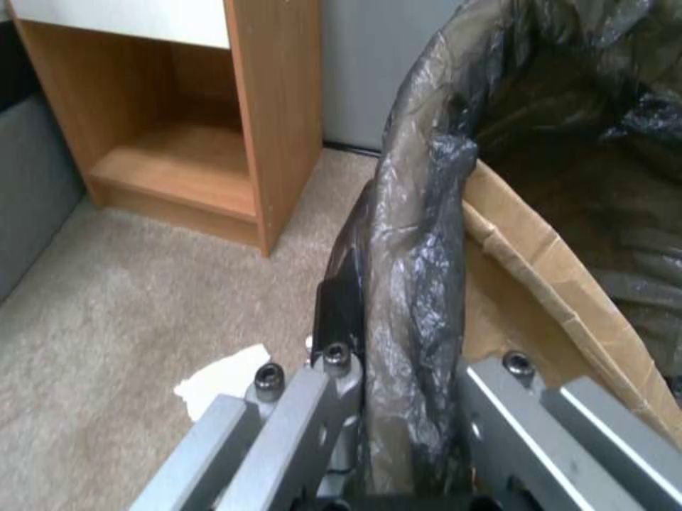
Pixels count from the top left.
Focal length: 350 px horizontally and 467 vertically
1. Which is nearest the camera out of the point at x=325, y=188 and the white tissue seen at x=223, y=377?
the white tissue seen at x=223, y=377
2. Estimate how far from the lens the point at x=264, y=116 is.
52.9 cm
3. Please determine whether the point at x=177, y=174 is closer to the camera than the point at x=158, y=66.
yes
